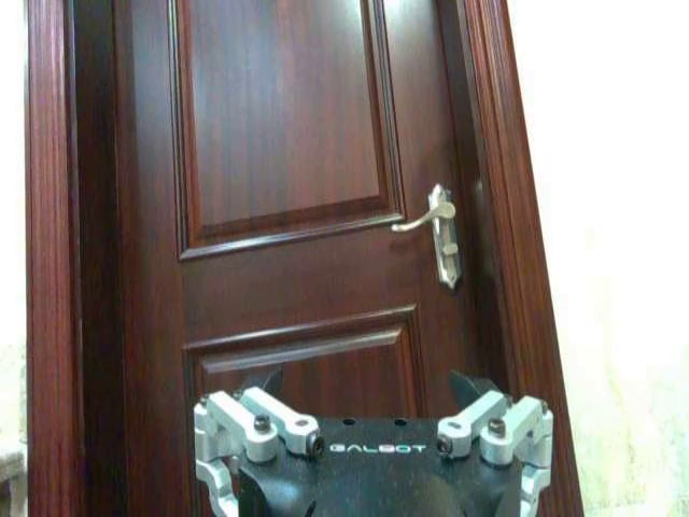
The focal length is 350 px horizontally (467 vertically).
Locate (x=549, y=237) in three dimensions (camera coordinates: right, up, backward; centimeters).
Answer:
(32.2, 3.0, -56.1)

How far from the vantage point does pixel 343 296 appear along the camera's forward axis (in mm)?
660

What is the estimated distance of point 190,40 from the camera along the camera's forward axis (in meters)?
0.73

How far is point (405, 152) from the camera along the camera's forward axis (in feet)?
2.24

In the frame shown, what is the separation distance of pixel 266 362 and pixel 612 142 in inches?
25.95

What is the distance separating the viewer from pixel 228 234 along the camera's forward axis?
2.232ft

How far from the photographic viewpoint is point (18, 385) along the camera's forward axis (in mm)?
553

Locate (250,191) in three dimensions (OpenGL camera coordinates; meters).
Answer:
(-0.196, 0.106, -0.689)

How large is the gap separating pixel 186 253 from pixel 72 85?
290 millimetres

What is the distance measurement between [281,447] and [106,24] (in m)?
0.85

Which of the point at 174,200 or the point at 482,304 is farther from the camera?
the point at 174,200

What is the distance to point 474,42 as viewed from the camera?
0.59m

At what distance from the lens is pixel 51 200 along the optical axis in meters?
0.59

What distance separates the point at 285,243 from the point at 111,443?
400 mm

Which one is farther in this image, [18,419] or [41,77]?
[41,77]

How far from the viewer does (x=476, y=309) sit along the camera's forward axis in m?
0.64

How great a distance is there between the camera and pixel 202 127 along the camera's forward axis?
706mm

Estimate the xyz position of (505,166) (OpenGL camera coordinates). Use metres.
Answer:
(0.250, 0.116, -0.560)

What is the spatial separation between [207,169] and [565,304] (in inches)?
26.33

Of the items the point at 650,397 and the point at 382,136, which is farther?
the point at 382,136

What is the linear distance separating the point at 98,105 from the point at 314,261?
0.47 meters
